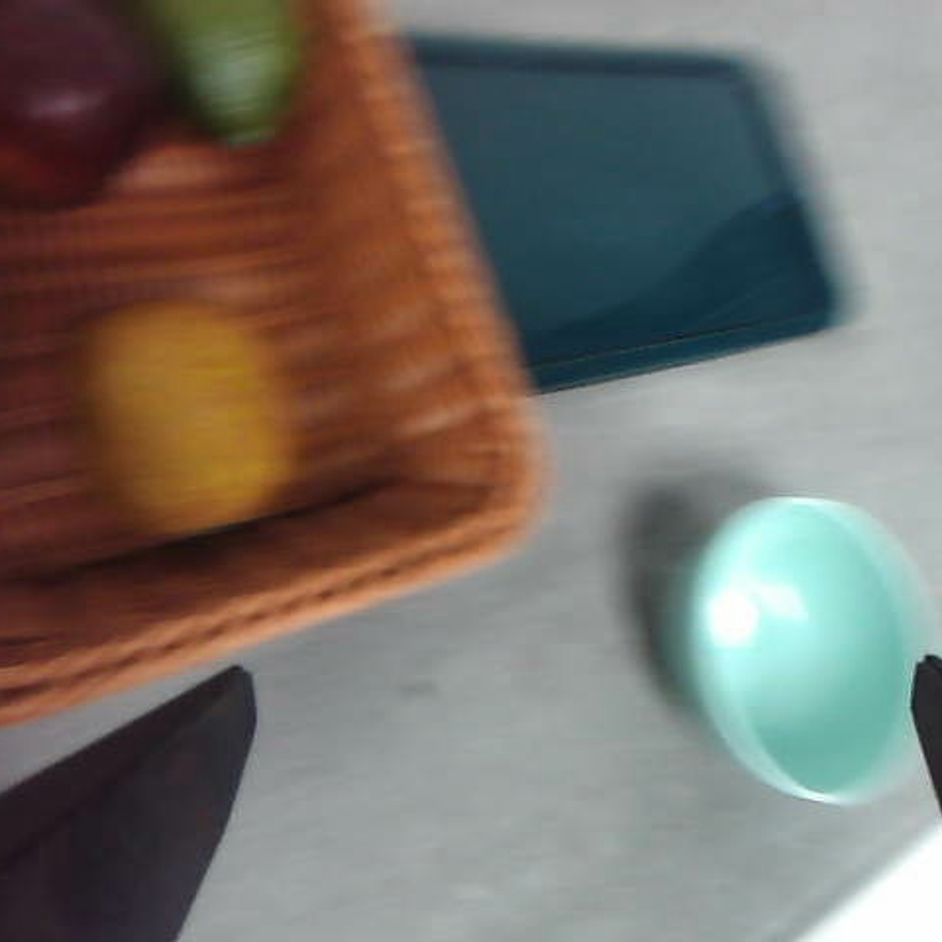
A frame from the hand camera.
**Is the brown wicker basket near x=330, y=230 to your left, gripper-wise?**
yes

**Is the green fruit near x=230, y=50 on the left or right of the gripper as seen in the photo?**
left

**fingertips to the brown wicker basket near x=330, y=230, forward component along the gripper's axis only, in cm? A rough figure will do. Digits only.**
23

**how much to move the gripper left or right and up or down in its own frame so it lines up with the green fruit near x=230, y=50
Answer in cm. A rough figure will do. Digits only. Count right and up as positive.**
[-12, 10]

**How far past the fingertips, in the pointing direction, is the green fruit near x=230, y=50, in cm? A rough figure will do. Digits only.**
21

